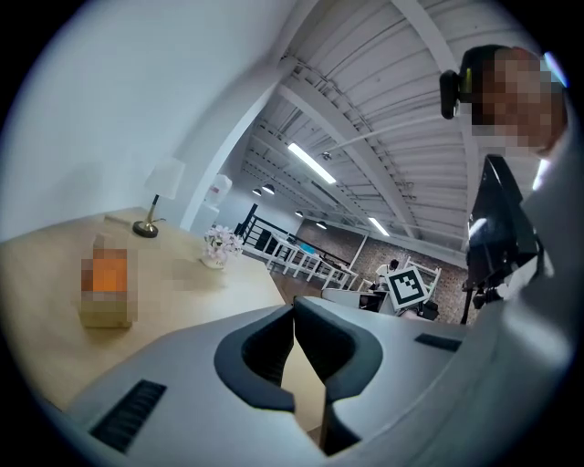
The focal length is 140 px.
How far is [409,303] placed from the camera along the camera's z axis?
0.173m

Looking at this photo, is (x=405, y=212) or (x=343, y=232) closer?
(x=405, y=212)

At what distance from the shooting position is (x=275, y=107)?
81.68 inches

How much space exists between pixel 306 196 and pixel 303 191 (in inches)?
7.60

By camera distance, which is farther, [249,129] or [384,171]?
[249,129]

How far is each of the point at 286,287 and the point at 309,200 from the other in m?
3.251

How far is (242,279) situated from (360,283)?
15.958 ft

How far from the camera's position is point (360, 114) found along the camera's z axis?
148.9 centimetres

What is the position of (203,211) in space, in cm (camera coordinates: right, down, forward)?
(-119.4, -26.6, 161.9)

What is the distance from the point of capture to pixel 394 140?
5.106 feet

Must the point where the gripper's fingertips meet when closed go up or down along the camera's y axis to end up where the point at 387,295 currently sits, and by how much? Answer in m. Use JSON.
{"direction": "down", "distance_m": 0.058}

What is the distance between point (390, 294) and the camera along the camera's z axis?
19.6 cm

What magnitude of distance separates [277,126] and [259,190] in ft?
8.225

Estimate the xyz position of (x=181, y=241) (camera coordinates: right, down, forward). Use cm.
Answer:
(-61.9, 5.5, 63.5)

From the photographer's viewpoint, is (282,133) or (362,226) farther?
(362,226)

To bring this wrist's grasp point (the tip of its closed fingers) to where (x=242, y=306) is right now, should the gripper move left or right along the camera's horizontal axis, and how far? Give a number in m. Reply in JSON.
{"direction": "left", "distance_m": 0.202}

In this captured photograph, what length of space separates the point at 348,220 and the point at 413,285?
522.0cm

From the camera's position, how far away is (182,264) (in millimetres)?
480

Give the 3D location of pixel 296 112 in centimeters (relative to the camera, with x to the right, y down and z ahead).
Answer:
(4.5, -214.0, 202.8)

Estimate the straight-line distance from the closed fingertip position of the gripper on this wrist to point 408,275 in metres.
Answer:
0.220

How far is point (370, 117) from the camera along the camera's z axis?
4.747ft

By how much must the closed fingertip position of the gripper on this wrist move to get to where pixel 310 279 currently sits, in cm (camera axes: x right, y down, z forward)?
(52.3, 145.0, 401.2)

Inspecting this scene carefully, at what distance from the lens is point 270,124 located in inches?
104.42

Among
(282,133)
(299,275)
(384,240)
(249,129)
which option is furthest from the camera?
(384,240)

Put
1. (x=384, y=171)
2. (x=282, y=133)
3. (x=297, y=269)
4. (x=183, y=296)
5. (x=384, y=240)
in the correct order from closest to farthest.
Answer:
(x=183, y=296), (x=384, y=171), (x=282, y=133), (x=297, y=269), (x=384, y=240)

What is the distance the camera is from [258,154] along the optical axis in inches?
179.76

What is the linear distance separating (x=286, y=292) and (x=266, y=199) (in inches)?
136.15
